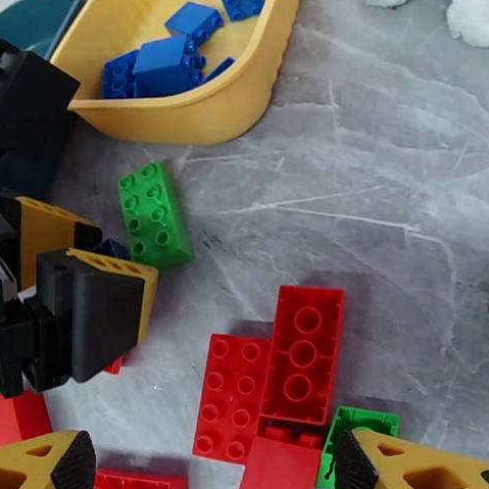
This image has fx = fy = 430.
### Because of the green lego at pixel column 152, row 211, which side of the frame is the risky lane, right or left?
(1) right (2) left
(2)

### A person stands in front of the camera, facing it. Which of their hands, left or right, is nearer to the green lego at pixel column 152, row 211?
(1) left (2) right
(2)

